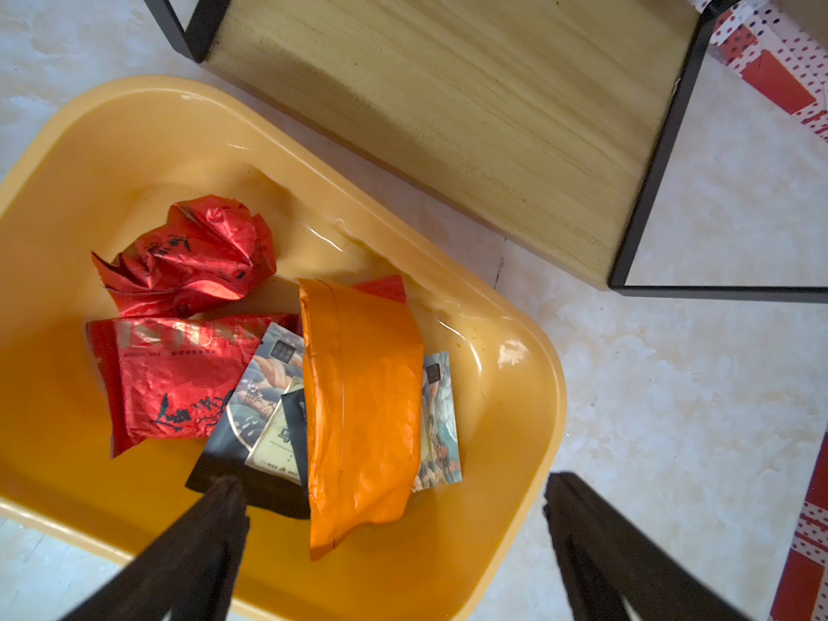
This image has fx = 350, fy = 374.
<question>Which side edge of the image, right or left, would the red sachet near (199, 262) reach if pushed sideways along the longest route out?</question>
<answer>right</answer>
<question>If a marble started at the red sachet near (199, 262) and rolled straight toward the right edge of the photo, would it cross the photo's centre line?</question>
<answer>yes</answer>
